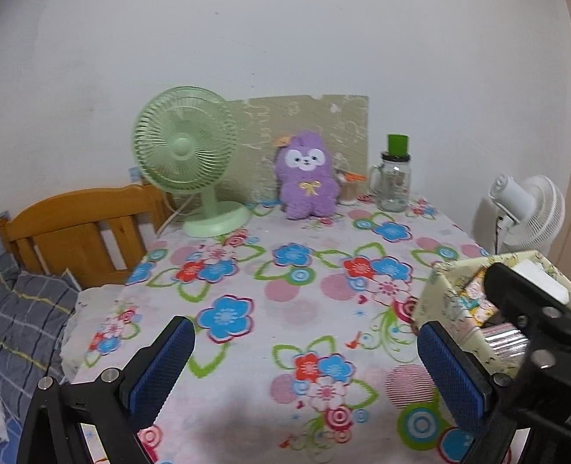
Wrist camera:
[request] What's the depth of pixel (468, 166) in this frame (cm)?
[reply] About 71.4 cm
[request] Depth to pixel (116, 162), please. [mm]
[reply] About 662 mm
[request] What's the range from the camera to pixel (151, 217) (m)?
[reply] About 0.712 m
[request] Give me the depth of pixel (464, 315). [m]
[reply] About 0.189 m
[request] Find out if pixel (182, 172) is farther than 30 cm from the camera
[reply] Yes
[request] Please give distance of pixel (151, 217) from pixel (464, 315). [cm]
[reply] About 76.6 cm
